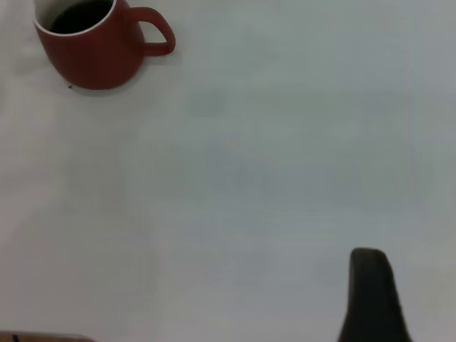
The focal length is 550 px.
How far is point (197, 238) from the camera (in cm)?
48.5
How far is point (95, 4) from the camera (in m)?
0.550
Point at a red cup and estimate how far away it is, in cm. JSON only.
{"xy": [89, 41], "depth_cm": 50.5}
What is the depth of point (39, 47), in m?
0.594
